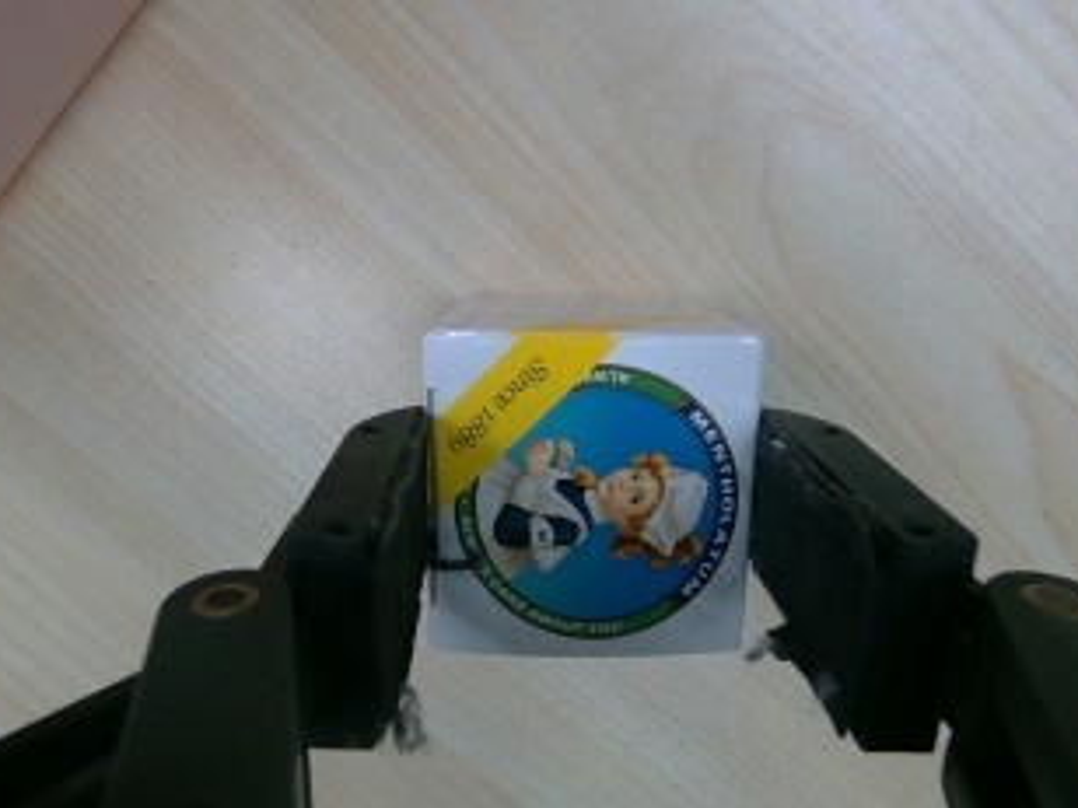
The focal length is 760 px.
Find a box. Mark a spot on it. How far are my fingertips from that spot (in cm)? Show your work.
Where the fingertips would meet: pixel (583, 477), depth ≈ 11.2 cm
Box: pixel (593, 393), depth ≈ 8.4 cm
Ahead = object depth - fingertip depth = 8.4 - 11.2 = -2.8 cm
Right of the fingertips ≈ -0.1 cm
Down from the fingertips ≈ -1.1 cm
Straight-line distance = √(ahead² + right² + down²) = √((-2.8)² + (-0.1)² + (-1.1)²) = 3.0 cm
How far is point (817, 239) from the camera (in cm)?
15.4
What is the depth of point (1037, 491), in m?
0.165
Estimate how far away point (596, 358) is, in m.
0.083
